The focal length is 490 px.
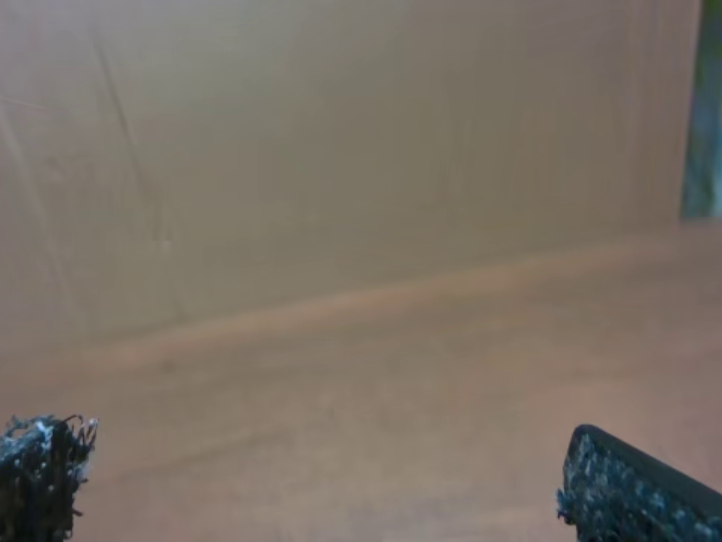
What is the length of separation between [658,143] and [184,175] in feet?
1.935

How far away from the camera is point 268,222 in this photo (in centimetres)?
61.1

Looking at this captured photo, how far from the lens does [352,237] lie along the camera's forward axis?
63.0 centimetres

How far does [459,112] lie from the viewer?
591 millimetres

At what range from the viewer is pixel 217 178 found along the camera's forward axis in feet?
1.921

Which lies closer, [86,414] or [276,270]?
[86,414]

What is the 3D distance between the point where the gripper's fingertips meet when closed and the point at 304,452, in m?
0.310

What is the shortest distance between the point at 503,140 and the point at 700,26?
25.7 cm

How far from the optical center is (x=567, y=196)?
64.2 centimetres

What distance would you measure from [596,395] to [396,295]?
26.7 centimetres

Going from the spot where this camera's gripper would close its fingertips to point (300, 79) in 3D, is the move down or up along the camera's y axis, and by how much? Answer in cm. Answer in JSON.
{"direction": "up", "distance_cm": 25.6}

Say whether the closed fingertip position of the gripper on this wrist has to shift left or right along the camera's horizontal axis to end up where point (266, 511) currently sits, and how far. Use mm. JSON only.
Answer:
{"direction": "left", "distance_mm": 59}

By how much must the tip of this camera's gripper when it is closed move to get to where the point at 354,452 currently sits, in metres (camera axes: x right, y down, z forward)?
(0.001, 0.105, 0.280)

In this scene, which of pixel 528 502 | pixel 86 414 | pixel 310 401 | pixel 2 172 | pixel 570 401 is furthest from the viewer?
pixel 2 172

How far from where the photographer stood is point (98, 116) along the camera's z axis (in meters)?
0.546

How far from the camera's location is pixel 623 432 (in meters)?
0.354

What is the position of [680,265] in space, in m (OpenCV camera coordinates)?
(0.354, -0.006, 0.561)

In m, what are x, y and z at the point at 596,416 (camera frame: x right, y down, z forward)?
(0.174, 0.107, 0.372)

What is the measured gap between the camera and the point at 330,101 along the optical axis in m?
0.570

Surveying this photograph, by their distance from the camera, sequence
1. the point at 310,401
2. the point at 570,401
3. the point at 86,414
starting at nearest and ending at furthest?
1. the point at 570,401
2. the point at 310,401
3. the point at 86,414

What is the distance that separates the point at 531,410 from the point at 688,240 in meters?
0.380

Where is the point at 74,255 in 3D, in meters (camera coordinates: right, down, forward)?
(-0.366, -0.020, 0.598)

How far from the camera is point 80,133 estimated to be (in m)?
0.551

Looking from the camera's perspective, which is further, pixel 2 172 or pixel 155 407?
pixel 2 172

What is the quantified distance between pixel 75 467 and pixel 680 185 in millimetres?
748

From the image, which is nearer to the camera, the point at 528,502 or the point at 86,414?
the point at 528,502

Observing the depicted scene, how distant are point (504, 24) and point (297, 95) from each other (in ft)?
0.817
